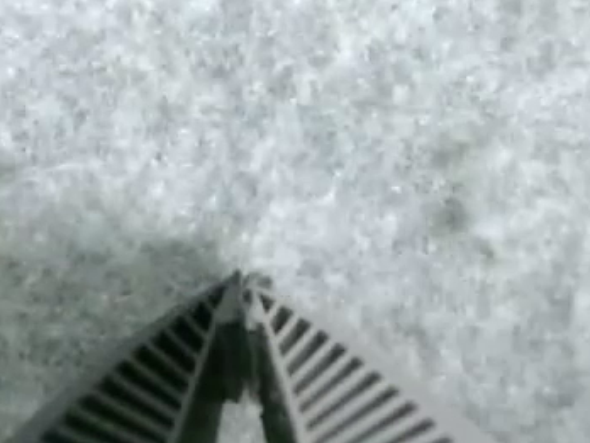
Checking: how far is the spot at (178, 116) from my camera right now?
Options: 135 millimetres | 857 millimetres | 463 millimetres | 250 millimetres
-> 135 millimetres
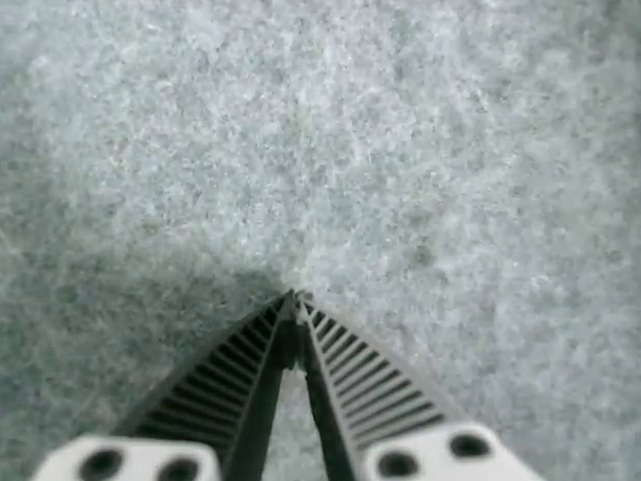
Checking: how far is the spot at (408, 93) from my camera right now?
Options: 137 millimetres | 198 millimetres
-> 137 millimetres
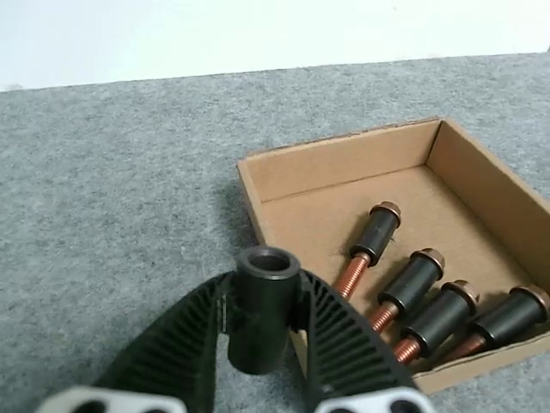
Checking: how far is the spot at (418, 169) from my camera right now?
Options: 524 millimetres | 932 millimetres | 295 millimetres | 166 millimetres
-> 295 millimetres
